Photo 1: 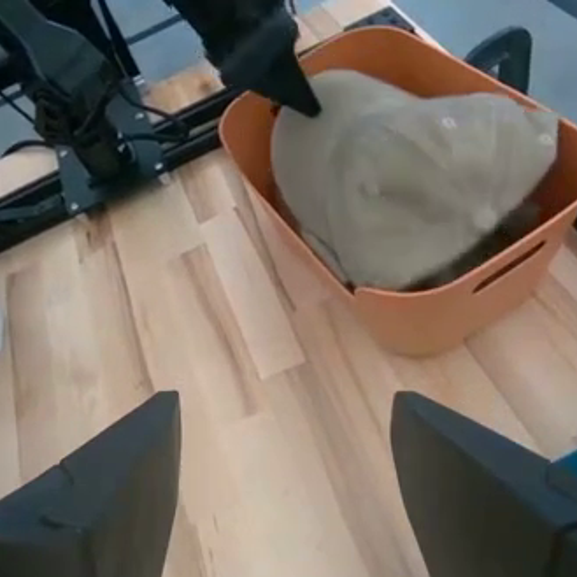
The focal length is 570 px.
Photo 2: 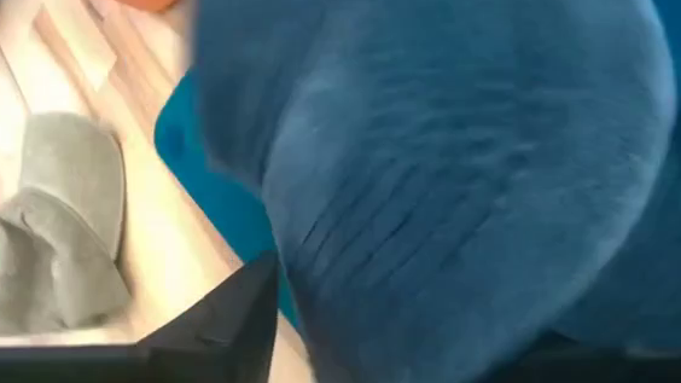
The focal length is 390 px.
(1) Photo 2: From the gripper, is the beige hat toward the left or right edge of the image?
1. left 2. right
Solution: 1
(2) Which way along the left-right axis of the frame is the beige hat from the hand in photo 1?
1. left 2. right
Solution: 2
